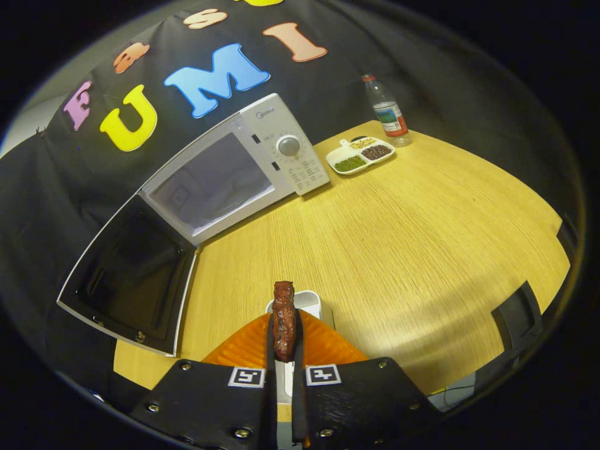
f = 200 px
nearer the camera? the spot at (424,129) or the meat at (283,320)
the meat at (283,320)

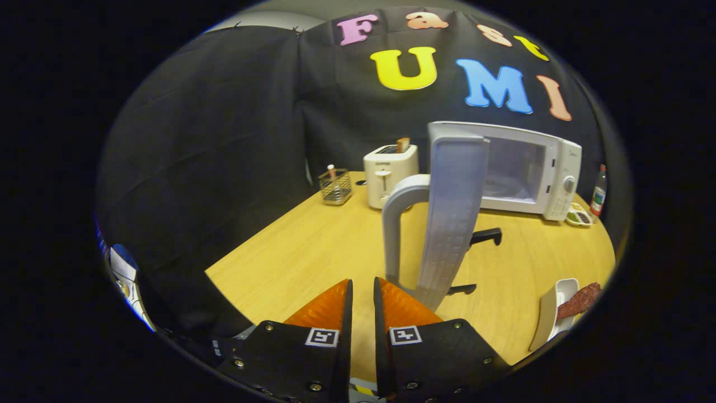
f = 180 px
nearer the camera? the spot at (321,304) or the spot at (259,237)
the spot at (321,304)

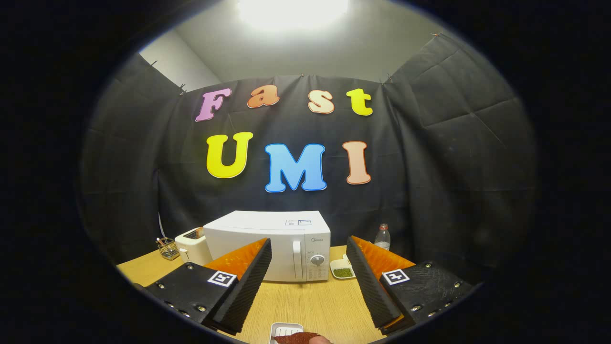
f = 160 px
nearer the camera? the spot at (369,138) or the white microwave at (284,253)
the white microwave at (284,253)

